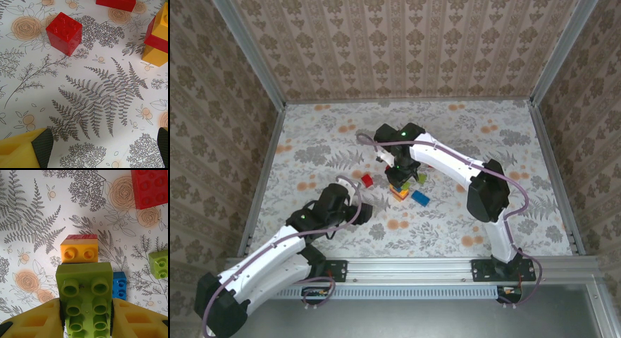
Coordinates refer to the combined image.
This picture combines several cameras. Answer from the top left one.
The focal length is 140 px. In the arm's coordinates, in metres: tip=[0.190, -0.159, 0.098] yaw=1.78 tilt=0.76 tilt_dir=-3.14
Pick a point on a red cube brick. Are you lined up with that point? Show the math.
Red cube brick: pixel (64, 31)
Spot straight below the gripper: (92, 130)
Gap right in the picture ~ -0.039 m
Gap up in the picture ~ 0.111 m
Picture right, in the arm's axes = (cos(yaw), sin(yaw)) = (cos(1.78), sin(1.78)) = (-0.208, 0.978)
Picture up, in the arm's axes = (-sin(yaw), cos(yaw)) = (-0.978, -0.208)
Move = gap right * picture right + gap up * picture up = -0.039 * (-0.208, 0.978) + 0.111 * (-0.978, -0.208) = (-0.100, -0.061) m
Target = tip + move = (0.190, -0.159) + (-0.100, -0.061) = (0.090, -0.220) m
Distance to move = sqrt((-0.100)**2 + (-0.061)**2) = 0.117 m
Lined up (within 0.02 m)? 0.117 >= 0.02, so no
